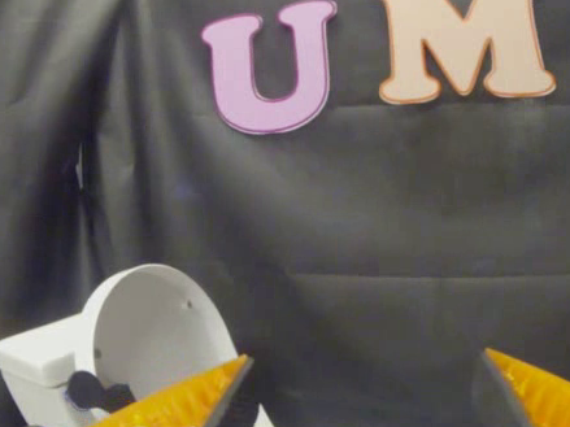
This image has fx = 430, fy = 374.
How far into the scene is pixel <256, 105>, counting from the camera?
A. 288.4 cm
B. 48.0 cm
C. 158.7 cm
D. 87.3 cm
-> D.
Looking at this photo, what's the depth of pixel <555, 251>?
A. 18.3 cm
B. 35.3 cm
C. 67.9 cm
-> C.
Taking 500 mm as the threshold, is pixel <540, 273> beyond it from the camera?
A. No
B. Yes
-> B.
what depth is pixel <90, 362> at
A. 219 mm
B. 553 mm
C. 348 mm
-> C.
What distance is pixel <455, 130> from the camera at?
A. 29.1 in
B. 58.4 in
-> A.
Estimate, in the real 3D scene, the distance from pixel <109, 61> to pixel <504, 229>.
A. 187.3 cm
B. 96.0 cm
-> B.
